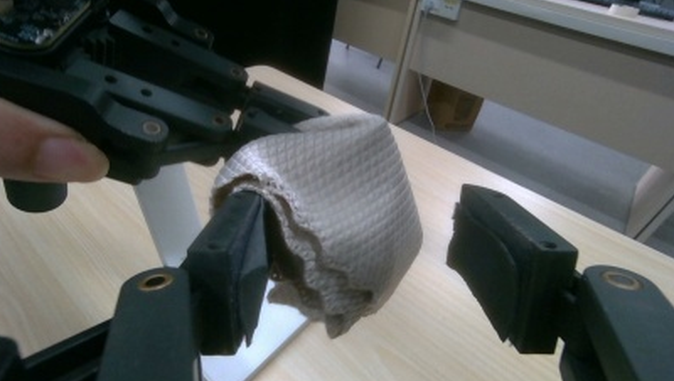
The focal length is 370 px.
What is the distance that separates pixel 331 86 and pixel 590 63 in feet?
4.545

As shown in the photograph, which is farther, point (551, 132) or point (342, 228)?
point (551, 132)

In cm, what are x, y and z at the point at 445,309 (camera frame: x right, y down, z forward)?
(10.0, 11.0, 34.1)

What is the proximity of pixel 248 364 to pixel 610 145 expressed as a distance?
1619 millimetres

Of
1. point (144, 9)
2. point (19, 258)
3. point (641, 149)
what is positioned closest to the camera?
point (144, 9)

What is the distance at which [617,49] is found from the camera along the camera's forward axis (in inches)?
49.34

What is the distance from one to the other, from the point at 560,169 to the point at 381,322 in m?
1.928

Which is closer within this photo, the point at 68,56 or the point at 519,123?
the point at 68,56

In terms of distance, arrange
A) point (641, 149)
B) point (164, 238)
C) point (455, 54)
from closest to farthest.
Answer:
point (164, 238) → point (641, 149) → point (455, 54)

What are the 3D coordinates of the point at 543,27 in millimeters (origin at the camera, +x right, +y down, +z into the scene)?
(767, -605, 1360)

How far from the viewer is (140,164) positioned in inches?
4.45

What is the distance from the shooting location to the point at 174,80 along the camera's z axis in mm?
141

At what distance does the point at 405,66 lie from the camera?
1773 millimetres

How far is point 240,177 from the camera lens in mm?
94

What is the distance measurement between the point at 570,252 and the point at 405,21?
1818 millimetres

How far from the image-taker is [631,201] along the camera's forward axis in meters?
1.731

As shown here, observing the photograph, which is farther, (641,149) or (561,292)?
(641,149)

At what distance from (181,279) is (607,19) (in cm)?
159.1

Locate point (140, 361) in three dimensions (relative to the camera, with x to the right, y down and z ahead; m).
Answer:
(-0.026, 0.023, 0.048)

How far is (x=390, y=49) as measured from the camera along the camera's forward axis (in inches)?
71.07

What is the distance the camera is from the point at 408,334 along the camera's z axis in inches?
12.43

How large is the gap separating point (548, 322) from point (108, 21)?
15.7 cm

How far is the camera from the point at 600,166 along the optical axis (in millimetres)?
1958
